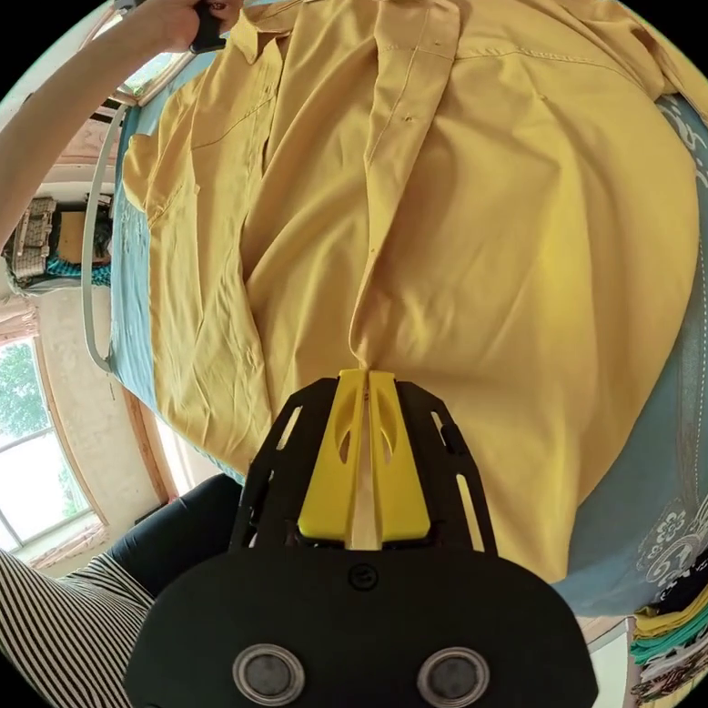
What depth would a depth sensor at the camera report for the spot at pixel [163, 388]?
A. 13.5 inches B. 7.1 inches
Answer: A. 13.5 inches
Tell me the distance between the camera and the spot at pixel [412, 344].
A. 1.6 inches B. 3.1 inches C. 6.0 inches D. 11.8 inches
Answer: C. 6.0 inches
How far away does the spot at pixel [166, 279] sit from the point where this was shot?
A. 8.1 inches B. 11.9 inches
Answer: B. 11.9 inches
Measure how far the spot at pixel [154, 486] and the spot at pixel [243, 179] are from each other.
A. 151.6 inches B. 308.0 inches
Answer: A. 151.6 inches
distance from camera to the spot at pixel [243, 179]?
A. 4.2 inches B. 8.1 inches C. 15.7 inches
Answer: B. 8.1 inches
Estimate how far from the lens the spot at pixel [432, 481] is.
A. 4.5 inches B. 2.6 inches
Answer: B. 2.6 inches
